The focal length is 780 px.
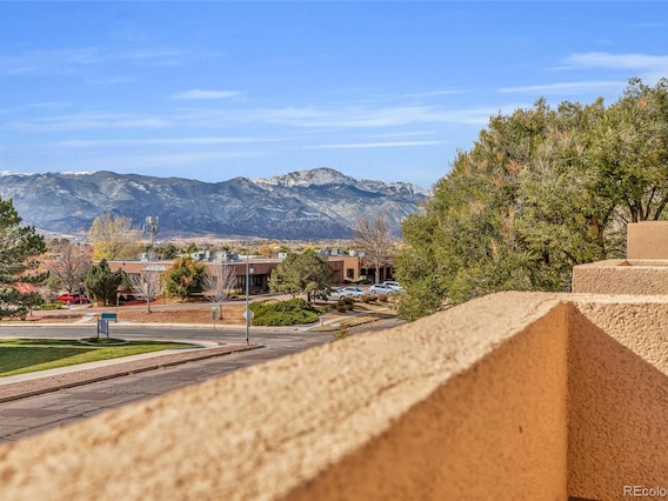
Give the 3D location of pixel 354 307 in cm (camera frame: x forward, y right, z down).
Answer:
(6884, 182, 506)

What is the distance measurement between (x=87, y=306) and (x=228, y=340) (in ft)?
99.7

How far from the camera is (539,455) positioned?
366cm

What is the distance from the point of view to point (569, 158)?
26566 millimetres

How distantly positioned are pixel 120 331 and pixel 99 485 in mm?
55164

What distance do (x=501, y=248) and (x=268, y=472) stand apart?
83.1ft

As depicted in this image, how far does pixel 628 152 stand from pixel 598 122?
229 inches

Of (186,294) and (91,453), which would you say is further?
(186,294)

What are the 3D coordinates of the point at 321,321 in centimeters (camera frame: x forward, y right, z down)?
(5543, -89, 509)

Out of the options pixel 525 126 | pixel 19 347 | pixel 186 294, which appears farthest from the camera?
pixel 186 294

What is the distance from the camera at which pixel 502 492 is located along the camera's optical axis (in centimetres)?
289

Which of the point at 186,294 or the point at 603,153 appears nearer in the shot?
the point at 603,153

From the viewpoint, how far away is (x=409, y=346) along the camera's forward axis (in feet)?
9.09

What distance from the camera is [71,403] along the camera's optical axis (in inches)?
1003

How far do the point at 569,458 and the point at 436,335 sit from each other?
2228mm

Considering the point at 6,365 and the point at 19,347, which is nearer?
the point at 6,365

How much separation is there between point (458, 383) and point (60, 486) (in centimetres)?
127

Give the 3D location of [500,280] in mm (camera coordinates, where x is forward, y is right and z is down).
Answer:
(25734, 5505, 993)

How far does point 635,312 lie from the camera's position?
4575 mm

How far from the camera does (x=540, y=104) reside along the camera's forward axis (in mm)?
35476

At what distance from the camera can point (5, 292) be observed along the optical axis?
45.3 meters

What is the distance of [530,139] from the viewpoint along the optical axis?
109 ft

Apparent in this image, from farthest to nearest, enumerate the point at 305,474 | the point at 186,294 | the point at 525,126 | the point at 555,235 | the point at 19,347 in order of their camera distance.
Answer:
the point at 186,294 → the point at 19,347 → the point at 525,126 → the point at 555,235 → the point at 305,474
